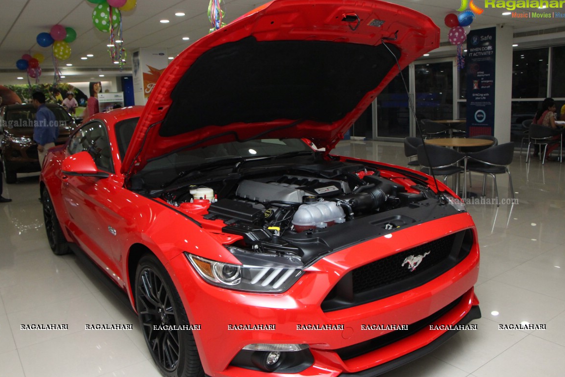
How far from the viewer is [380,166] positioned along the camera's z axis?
10.2ft

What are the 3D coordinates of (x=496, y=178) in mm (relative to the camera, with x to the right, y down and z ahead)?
(3503, -159, 7300)

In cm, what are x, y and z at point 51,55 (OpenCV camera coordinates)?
(-682, -394, 1314)

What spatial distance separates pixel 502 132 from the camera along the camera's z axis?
384 inches

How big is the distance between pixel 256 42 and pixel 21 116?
7.54 m

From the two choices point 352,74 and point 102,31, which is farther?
point 102,31

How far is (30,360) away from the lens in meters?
2.40

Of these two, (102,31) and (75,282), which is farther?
(102,31)

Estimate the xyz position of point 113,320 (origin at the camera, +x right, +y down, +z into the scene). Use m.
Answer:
(-1.06, 0.82, 2.78)

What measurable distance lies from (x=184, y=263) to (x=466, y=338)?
1.61 metres

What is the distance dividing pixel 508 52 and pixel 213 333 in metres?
10.1

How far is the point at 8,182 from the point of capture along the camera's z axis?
8012mm

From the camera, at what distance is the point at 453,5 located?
730 centimetres

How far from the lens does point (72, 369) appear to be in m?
2.30

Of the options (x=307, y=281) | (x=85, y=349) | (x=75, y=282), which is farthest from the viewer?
(x=75, y=282)

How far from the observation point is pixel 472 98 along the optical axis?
997 centimetres

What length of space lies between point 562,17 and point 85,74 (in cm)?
1767

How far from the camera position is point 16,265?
3844 mm

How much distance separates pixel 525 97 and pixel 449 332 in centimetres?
1100

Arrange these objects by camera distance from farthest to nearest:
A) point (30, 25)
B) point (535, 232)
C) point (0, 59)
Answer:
1. point (0, 59)
2. point (30, 25)
3. point (535, 232)

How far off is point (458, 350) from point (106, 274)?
2.12 meters

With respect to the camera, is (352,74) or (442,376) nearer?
(442,376)

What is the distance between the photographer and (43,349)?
2.50 metres
